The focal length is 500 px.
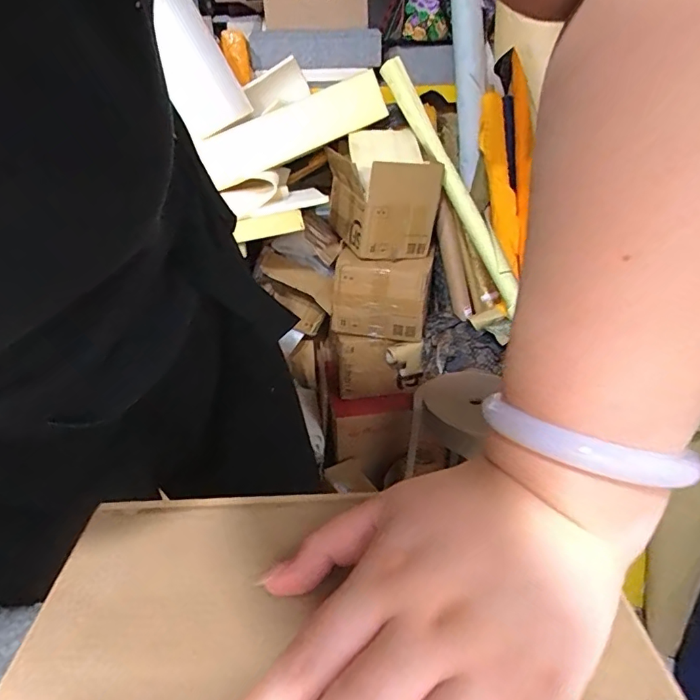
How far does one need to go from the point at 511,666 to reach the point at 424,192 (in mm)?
1252

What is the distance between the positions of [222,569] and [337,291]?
44.59 inches

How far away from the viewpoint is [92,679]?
192 mm

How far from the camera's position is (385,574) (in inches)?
7.23

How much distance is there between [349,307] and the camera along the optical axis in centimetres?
135.5

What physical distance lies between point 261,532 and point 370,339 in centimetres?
114.2

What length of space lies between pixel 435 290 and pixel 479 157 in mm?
465

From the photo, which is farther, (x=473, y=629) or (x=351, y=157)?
(x=351, y=157)

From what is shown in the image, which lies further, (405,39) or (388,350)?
(405,39)

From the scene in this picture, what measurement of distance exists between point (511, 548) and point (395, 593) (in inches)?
1.82

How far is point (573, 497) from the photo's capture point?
7.52 inches

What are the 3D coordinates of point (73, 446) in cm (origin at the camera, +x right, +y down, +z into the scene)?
(-24.1, 8.3, 43.5)

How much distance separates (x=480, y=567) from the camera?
0.595 feet

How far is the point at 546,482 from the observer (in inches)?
7.69

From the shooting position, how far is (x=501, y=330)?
4.312 ft

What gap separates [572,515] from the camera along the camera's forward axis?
0.194m

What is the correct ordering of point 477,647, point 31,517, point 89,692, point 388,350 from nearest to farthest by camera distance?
1. point 477,647
2. point 89,692
3. point 31,517
4. point 388,350

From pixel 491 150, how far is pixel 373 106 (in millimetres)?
443

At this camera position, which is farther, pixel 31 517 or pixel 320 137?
pixel 320 137

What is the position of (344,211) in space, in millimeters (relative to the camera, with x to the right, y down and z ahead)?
(-15, -392, 1381)

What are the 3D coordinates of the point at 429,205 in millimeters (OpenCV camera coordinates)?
(210, -384, 1303)

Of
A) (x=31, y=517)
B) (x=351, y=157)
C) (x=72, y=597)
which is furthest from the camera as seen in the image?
(x=351, y=157)

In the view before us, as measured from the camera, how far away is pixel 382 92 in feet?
4.453
